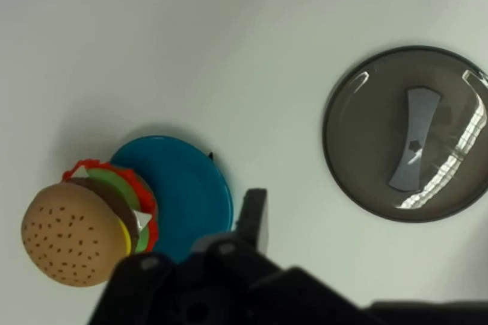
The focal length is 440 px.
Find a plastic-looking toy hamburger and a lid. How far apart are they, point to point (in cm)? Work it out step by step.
Plastic-looking toy hamburger: at (89, 225), depth ≈ 25.9 cm
Lid: at (416, 120), depth ≈ 27.5 cm
Offset across the image ≈ 20.5 cm
Depth offset = 27.5 − 25.9 = 1.6 cm
Total distance = √(offset across the image² + depth offset²) = √(20.5² + 1.6²) = 20.6 cm
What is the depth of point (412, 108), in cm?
27.3
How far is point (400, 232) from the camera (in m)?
0.304
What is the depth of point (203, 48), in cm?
29.0
